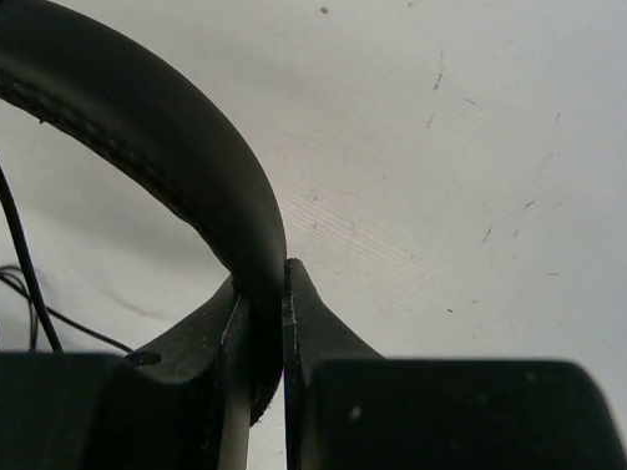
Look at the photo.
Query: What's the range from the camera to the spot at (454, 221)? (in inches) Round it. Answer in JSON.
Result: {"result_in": 16}
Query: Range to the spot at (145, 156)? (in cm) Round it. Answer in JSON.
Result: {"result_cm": 9}
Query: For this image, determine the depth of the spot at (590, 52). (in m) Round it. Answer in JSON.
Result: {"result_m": 0.42}
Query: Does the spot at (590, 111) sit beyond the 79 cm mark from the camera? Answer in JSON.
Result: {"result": false}
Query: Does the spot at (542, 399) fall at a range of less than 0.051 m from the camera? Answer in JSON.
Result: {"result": true}
